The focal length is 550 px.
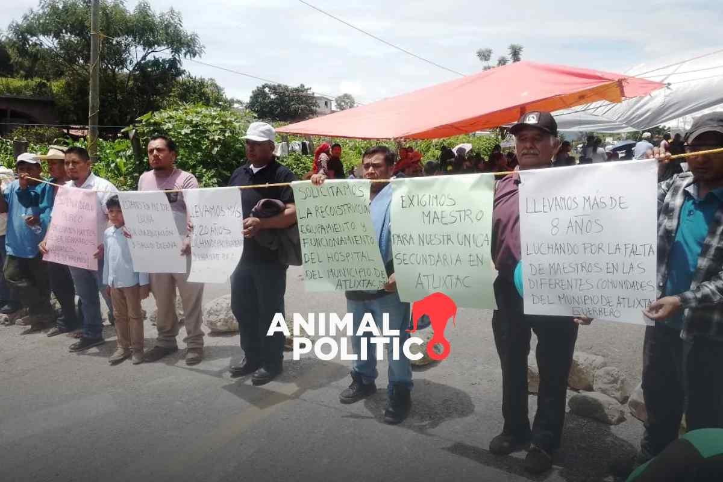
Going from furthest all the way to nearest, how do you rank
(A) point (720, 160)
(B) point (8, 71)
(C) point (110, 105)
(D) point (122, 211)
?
(B) point (8, 71) > (C) point (110, 105) > (D) point (122, 211) > (A) point (720, 160)

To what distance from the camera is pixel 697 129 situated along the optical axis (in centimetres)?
259

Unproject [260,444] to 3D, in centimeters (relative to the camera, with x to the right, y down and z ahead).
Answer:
(-63, 127, 344)

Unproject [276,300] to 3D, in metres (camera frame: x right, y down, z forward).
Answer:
(-0.67, 0.48, 4.42)

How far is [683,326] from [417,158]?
638 cm

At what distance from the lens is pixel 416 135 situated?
655cm

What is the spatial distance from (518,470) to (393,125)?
4.00m

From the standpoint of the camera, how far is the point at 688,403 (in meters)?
2.67

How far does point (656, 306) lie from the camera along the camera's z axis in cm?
256

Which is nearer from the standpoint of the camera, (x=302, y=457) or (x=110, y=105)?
(x=302, y=457)

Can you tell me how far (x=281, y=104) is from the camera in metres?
68.5

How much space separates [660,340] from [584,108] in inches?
322

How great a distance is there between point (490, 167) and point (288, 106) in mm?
60342

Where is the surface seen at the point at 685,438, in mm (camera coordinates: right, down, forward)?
(1027, 625, 1755)

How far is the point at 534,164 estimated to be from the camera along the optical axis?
3.08 m

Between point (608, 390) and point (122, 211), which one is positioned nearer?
point (608, 390)

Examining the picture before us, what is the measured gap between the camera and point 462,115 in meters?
5.57

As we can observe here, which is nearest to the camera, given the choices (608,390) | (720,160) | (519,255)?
(720,160)

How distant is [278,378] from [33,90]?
37073mm

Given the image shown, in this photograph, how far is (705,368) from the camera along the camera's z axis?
2.60 m

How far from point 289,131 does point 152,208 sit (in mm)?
2815

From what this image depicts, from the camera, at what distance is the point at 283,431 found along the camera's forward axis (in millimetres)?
3602
